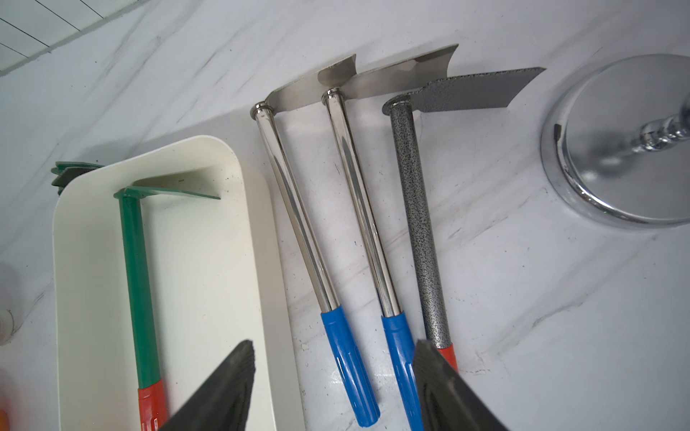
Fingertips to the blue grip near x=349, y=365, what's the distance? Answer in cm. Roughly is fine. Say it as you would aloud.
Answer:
eighteen centimetres
